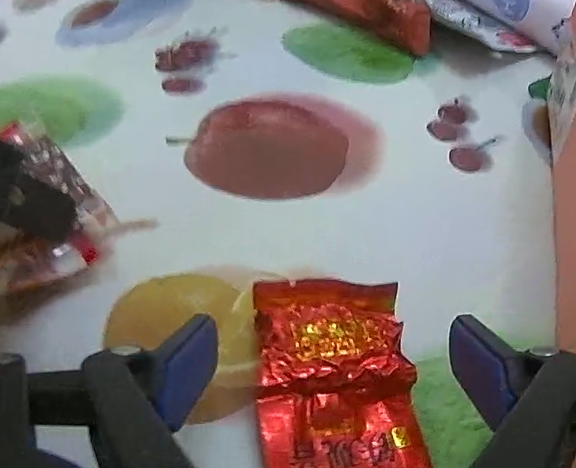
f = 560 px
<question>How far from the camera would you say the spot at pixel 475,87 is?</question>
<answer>34.1 cm.</answer>
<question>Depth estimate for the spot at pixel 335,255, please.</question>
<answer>23.7 cm.</answer>
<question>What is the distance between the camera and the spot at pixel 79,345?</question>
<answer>19.4 cm.</answer>
